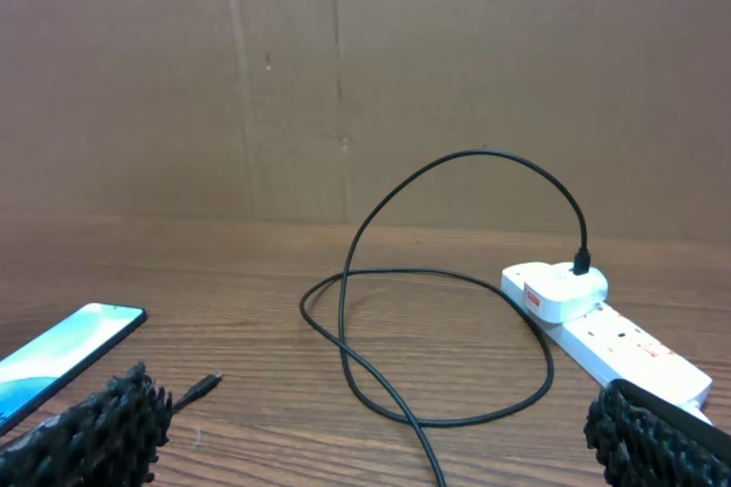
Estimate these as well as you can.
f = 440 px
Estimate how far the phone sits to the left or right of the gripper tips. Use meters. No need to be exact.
0.30 meters to the left
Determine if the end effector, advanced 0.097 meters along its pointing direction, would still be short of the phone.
yes
